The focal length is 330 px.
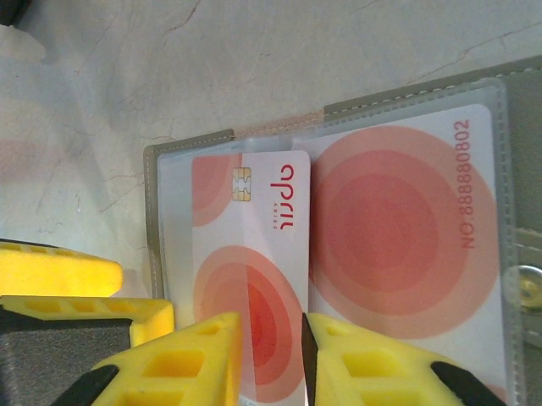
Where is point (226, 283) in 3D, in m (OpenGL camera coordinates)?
(-0.014, -0.028, -0.119)

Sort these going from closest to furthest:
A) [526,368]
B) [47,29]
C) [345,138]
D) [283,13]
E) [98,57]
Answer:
[526,368]
[345,138]
[283,13]
[98,57]
[47,29]

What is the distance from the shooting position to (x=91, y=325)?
0.097 meters

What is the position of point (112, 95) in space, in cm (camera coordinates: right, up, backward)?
(-9.2, 6.5, -19.6)

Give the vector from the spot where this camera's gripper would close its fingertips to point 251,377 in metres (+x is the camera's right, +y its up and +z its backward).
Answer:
(-0.007, -0.024, -0.020)

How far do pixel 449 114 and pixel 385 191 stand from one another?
0.075 feet

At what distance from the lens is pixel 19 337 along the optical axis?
0.273 feet

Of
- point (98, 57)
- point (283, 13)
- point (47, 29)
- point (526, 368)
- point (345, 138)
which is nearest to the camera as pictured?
point (526, 368)

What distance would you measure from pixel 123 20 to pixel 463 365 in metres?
0.217

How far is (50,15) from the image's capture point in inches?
10.02

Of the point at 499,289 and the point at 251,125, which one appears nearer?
the point at 499,289

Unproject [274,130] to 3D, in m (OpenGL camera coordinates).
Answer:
(0.003, 0.026, -0.119)

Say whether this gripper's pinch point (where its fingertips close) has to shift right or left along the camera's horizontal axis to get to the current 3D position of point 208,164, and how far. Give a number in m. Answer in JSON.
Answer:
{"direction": "left", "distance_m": 0.023}

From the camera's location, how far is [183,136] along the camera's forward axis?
0.153 meters

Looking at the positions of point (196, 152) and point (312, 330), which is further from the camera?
point (196, 152)

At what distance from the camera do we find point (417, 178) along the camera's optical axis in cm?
7.9

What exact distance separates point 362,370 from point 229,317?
1.35 inches

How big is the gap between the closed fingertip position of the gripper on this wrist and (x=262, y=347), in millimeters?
20

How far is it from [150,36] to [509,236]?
0.174 metres

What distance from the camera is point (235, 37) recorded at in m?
0.130

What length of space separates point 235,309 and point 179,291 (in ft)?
0.140

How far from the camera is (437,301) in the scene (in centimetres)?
7.7

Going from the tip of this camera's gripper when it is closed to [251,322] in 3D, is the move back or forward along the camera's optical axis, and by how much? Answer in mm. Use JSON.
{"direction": "forward", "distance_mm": 18}

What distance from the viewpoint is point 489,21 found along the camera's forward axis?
0.077 meters

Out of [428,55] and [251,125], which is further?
[251,125]

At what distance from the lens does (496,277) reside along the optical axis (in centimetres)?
7.0

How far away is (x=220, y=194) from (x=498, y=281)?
84mm
